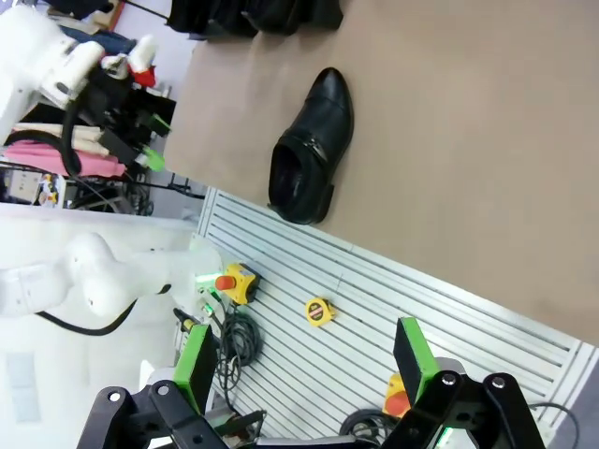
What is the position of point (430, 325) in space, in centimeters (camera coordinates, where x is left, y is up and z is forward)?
(-24.3, -17.1, 57.7)

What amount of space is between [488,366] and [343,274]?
0.35m

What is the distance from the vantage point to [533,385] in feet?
1.45

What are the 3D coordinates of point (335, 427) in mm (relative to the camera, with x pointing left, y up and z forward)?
(-84, -446, 686)

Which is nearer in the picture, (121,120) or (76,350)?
(121,120)

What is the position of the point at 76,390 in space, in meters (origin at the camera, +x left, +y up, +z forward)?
(1.403, -1.002, 1.648)

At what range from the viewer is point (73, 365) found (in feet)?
5.32

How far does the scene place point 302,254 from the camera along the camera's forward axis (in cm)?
77.4

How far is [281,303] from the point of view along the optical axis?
0.81m

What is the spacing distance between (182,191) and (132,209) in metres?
1.18

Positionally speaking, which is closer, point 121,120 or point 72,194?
point 121,120

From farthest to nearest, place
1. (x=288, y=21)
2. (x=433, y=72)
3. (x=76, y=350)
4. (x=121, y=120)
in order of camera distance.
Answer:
(x=76, y=350)
(x=288, y=21)
(x=433, y=72)
(x=121, y=120)

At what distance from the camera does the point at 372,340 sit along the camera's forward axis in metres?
0.65

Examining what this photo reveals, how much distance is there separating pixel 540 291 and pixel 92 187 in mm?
3634

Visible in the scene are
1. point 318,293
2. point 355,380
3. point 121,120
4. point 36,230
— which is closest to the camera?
point 121,120

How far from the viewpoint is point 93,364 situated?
5.671ft

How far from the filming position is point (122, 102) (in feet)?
1.30

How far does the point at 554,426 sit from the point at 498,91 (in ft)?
1.85

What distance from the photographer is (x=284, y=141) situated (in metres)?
0.51

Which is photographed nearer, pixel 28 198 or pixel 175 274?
pixel 175 274

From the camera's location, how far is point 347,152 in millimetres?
549

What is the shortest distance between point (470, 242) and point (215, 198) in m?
0.75

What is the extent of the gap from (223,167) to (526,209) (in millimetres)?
609
